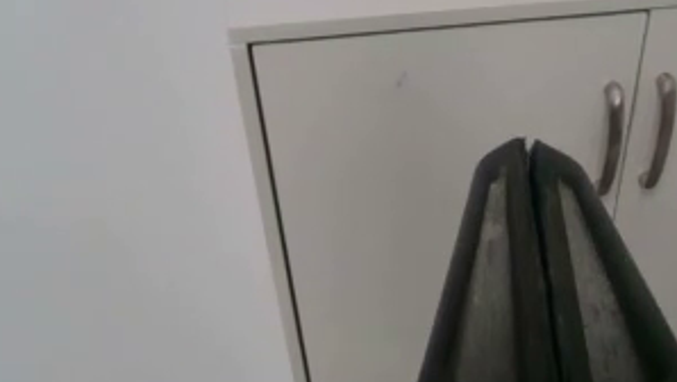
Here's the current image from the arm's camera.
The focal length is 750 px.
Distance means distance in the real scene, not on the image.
From the point at [362, 226], how far is the point at [485, 69]? Tell me briefly. Answer: ~5.2 inches
How far off is the point at [428, 176] from whoever took this picture? Tell me briefly. Answer: That's 18.9 inches.
Tell me the distance from the viewpoint to the point at [582, 23]. Tell me briefly. Answer: 17.0 inches, roughly.
Please report the distance between the lens and the point at [655, 98]. Tell me briefly. Answer: The camera is 18.5 inches from the point at [655, 98].
The point at [485, 69] is how far from the camera? Tell me briefly. Answer: Around 17.4 inches.
From the point at [582, 128], how far is the point at [655, 98]? Tell me briefly. Answer: Close to 2.1 inches.
Along the viewing direction, how far away is the point at [362, 244]? Tell me briefly. Answer: Its depth is about 19.9 inches.
